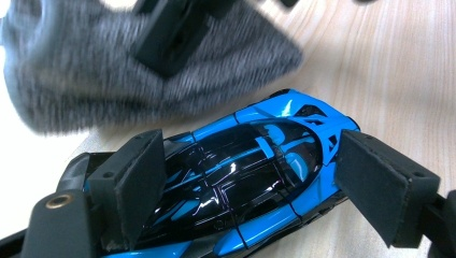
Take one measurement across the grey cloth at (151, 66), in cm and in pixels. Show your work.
Real span ≈ 14.7 cm
Edges: (4, 66), (296, 66)
Span in pixels = 296 - 4 = 292 px
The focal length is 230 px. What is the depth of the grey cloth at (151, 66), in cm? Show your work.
Depth = focal length × real span / span in pixels = 230 × 14.7 / 292 = 11.6 cm
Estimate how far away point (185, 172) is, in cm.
9.1
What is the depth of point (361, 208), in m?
0.08
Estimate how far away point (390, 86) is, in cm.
17.1
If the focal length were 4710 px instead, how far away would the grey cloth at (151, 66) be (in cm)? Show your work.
Depth = focal length × real span / span in pixels = 4710 × 14.7 / 292 = 237.1 cm
